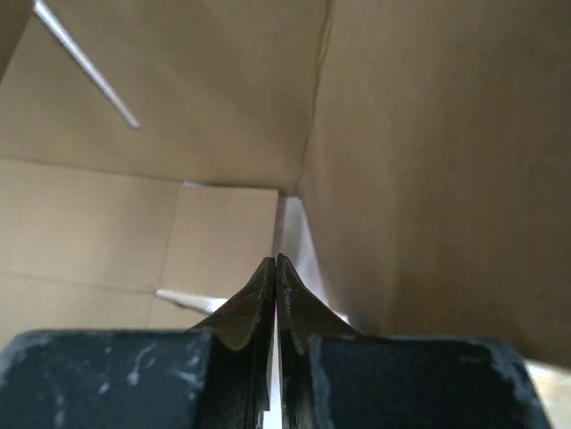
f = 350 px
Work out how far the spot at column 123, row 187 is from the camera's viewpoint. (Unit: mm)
188 mm
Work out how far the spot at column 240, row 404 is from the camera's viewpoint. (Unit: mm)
49 mm
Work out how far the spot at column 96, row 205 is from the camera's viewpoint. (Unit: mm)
186 mm
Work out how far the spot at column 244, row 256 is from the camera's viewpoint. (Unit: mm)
183 mm
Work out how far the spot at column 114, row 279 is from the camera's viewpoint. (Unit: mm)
180 mm
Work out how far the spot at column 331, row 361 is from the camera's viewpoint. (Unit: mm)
32 mm
